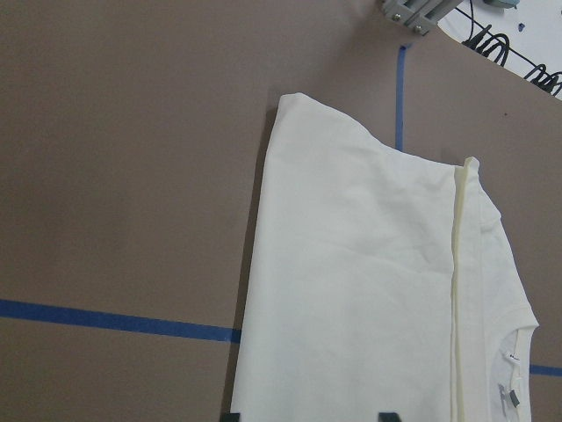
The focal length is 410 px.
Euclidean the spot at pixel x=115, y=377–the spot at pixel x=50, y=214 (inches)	4.5
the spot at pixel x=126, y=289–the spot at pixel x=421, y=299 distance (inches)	10.7
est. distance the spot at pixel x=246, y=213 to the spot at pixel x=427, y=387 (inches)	9.1
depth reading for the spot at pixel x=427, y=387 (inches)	14.7
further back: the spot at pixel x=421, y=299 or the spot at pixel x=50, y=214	spot at pixel x=421, y=299
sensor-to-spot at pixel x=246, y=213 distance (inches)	13.2
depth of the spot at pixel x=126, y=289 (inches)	11.0
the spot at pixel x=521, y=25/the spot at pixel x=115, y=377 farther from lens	spot at pixel x=521, y=25
